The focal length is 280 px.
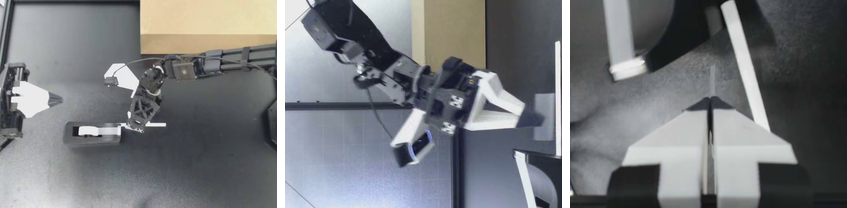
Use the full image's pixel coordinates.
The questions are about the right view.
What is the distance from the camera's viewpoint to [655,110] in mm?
239

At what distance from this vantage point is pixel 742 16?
0.166m

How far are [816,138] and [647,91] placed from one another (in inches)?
5.53

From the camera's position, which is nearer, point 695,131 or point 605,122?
point 695,131

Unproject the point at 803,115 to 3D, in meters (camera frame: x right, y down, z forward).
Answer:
(0.058, 0.005, 0.166)

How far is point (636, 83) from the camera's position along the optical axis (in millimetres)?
241

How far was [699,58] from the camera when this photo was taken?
195 mm

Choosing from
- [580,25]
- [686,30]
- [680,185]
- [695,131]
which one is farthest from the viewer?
[580,25]

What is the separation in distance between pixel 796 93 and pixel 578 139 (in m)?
0.269

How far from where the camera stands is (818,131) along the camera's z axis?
163 millimetres

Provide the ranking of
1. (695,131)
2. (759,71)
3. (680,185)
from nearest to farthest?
(680,185), (695,131), (759,71)

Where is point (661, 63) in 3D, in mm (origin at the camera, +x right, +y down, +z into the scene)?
(-22, -22, 135)

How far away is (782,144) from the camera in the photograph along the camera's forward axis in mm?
67

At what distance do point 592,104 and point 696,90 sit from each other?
0.141 m

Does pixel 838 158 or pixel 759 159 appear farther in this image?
pixel 838 158

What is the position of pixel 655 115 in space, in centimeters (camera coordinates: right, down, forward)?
(-4.5, 0.6, 24.1)

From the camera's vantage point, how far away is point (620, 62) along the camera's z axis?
0.139 meters

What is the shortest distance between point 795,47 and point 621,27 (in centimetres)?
9.4

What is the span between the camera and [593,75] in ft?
0.894

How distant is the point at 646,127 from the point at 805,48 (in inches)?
6.22

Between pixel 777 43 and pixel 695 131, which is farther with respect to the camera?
pixel 777 43

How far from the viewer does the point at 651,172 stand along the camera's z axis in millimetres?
60
